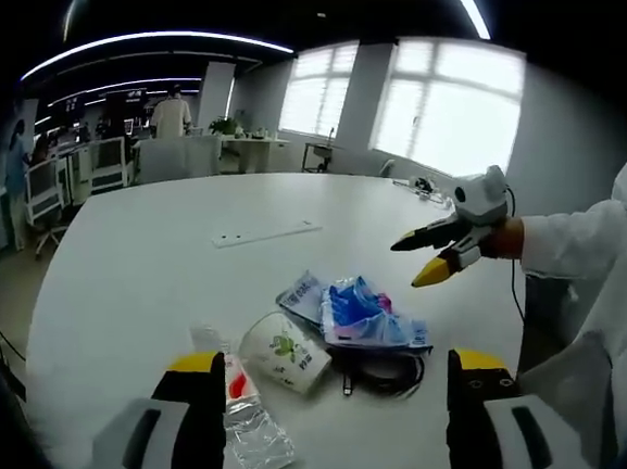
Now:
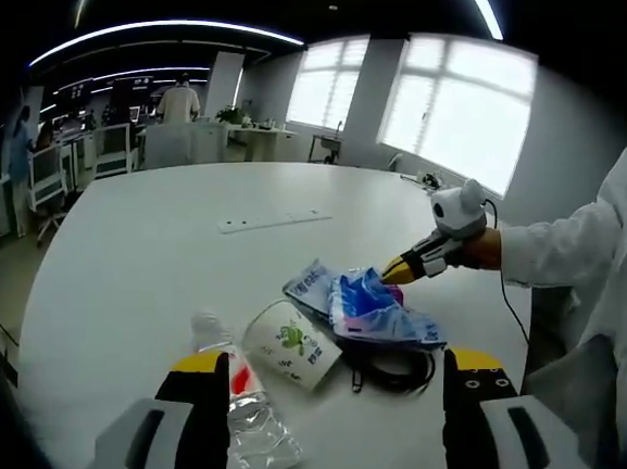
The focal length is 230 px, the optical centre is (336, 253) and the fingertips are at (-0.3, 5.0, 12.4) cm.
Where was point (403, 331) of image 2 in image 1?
[392, 337]
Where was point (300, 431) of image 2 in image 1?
[294, 433]
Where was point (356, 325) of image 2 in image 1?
[346, 333]
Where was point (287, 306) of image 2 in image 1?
[279, 317]
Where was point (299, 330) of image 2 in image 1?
[290, 339]
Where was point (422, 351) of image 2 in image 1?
[410, 355]
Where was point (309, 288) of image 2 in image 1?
[300, 298]
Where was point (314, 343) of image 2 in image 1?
[305, 351]
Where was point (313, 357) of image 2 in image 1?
[304, 363]
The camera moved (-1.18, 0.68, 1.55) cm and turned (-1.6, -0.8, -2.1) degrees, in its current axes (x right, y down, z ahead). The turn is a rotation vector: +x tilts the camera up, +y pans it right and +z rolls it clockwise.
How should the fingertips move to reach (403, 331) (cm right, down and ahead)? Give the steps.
Match in image 1: (392, 337)
Lens distortion: too large to triangulate
Depth by eye ≈ 23.0 cm
Right of the camera ≈ 7.2 cm
Down from the camera ≈ 8.4 cm
From the fingertips = (right, down, depth) - fingertips = (7.2, 8.4, 23.0) - (-0.3, 5.0, 12.4) = (7.5, 3.4, 10.6) cm
Between the fingers? no
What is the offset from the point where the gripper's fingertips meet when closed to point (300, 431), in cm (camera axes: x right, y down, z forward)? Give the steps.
Match in image 1: (294, 433)
Lens distortion: too large to triangulate
Depth by eye ≈ 16.4 cm
Right of the camera ≈ -3.4 cm
Down from the camera ≈ 16.5 cm
From the fingertips = (right, down, depth) - fingertips = (-3.4, 16.5, 16.4) - (-0.3, 5.0, 12.4) = (-3.1, 11.5, 4.0) cm
Between the fingers? no
